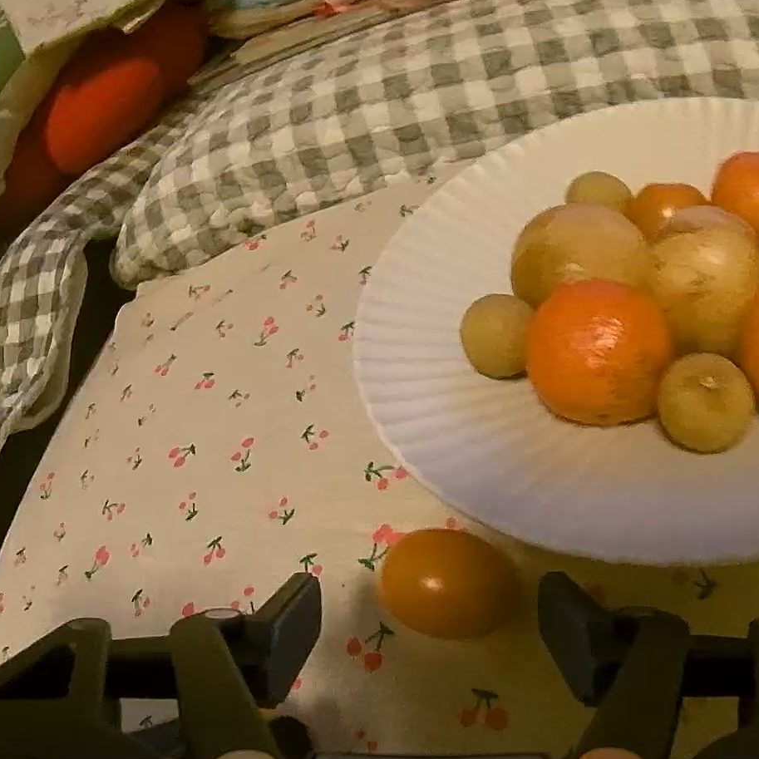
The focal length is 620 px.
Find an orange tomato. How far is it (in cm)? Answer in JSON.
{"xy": [446, 583], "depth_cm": 15.9}
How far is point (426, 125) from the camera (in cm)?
30.8
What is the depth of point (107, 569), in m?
0.248
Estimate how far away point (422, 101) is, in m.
0.304
